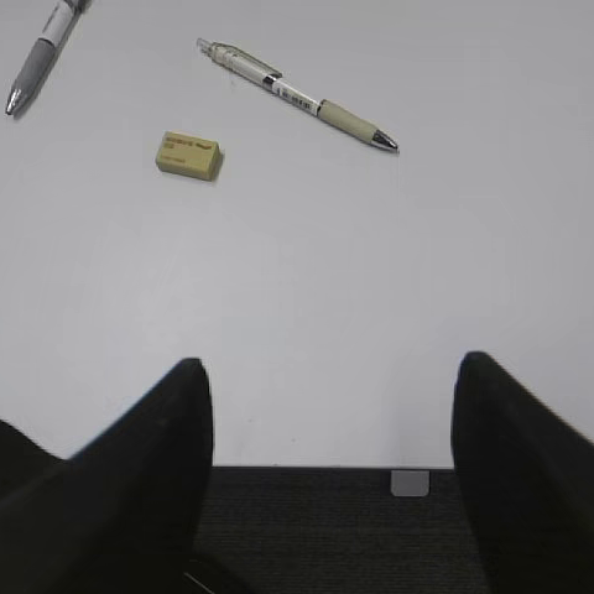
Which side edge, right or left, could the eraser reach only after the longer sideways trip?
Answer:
right
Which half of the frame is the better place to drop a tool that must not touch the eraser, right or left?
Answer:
right
